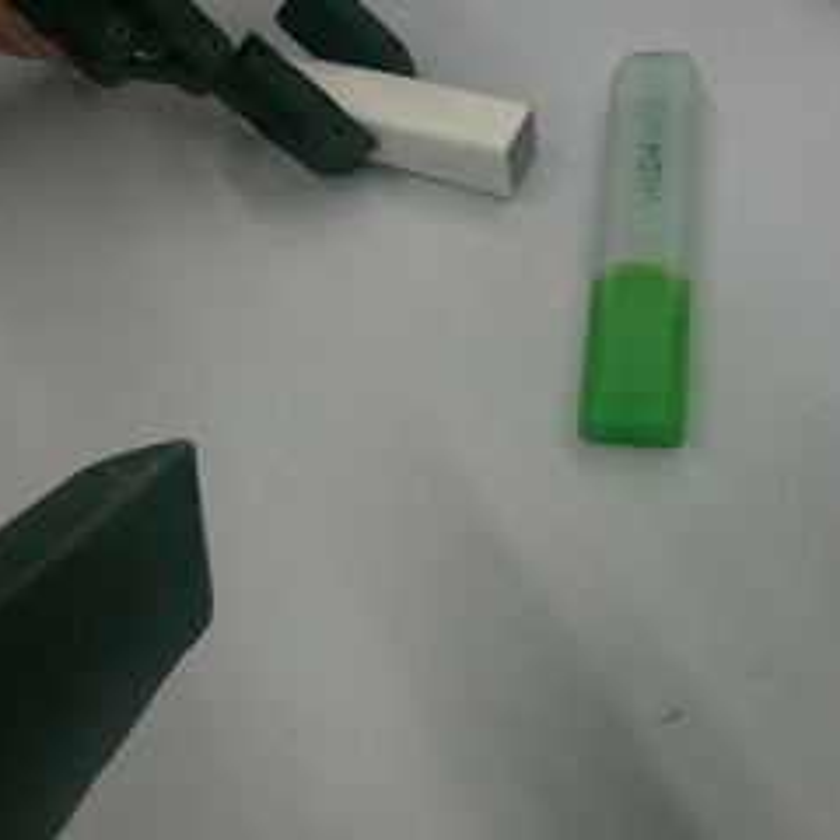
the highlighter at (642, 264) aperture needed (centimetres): 2.0
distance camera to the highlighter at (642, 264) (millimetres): 181
